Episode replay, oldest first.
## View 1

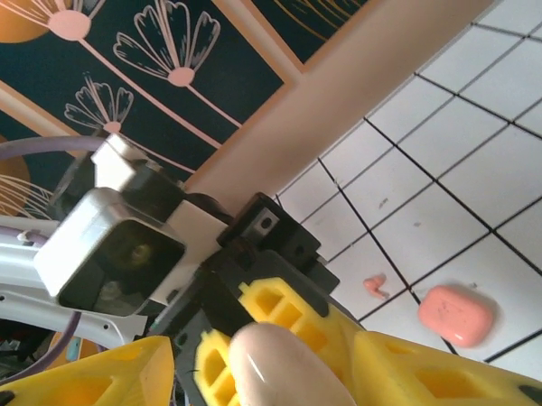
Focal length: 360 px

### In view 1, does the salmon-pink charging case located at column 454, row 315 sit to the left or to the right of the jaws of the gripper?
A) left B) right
B

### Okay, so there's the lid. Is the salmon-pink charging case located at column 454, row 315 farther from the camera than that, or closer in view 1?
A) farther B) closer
A

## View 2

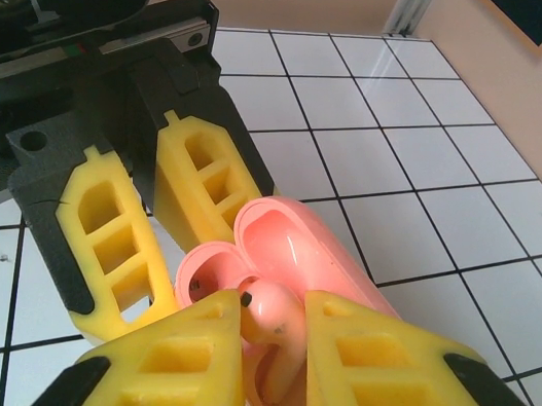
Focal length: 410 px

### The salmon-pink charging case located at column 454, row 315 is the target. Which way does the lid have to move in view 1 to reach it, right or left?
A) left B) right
B

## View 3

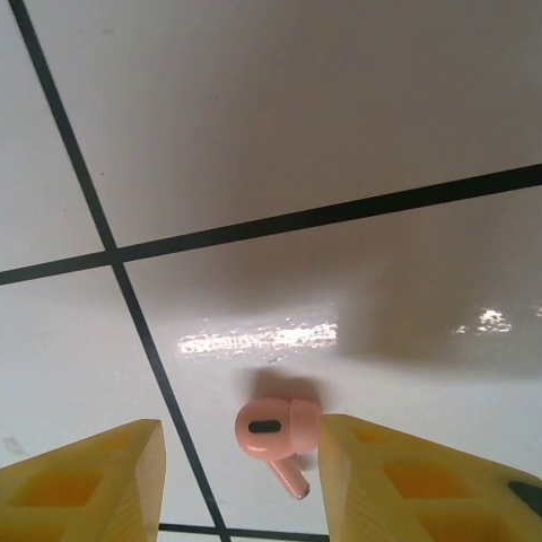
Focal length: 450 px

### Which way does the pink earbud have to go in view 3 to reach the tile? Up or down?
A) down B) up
B

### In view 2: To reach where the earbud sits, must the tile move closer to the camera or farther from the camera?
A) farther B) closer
B

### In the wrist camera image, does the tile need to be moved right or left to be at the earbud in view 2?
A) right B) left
B

